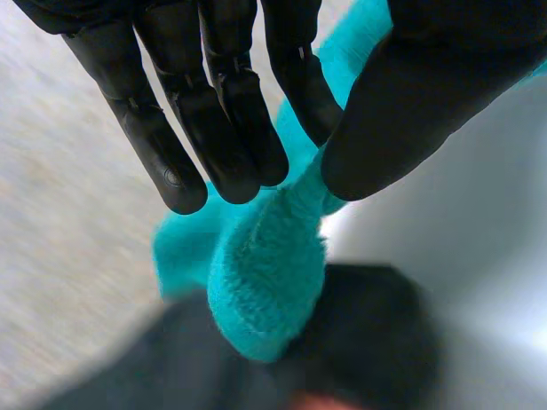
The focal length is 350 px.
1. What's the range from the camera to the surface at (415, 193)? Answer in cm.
41.6 centimetres.
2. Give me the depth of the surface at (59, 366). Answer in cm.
54.0 centimetres.
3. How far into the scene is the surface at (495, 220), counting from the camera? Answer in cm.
28.1 centimetres.
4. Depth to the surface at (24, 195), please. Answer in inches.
20.8 inches.
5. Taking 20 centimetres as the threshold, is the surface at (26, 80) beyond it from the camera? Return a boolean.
True
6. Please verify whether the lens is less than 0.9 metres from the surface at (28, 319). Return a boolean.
True
